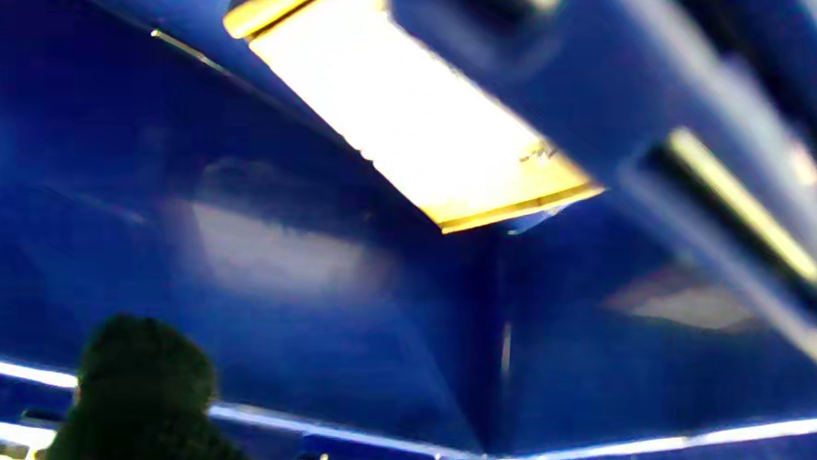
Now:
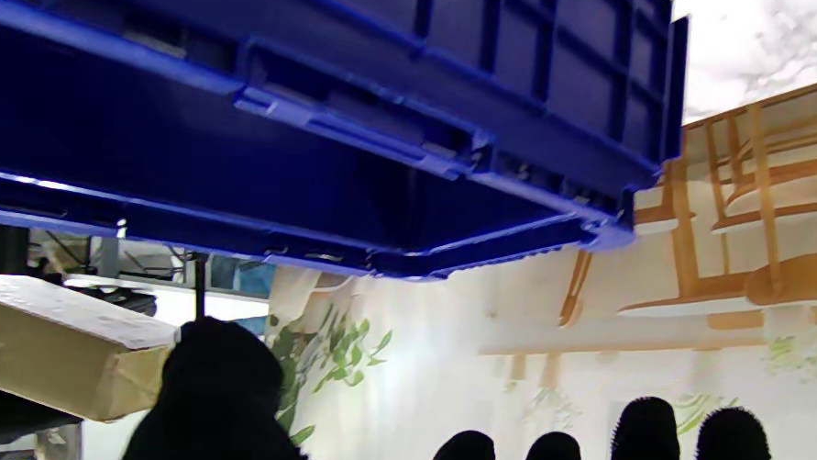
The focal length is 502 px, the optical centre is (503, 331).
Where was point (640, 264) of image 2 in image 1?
hidden
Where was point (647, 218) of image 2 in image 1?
hidden
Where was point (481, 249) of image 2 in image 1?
out of view
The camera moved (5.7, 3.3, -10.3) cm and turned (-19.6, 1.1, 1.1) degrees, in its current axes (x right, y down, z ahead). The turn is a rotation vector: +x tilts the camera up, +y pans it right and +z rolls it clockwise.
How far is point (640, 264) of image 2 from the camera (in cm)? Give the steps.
Same point in image 1: hidden, so can't triangulate
Depth by eye ≈ 68.5 cm
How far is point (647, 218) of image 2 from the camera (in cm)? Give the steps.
Same point in image 1: hidden, so can't triangulate
Depth by eye ≈ 69.1 cm
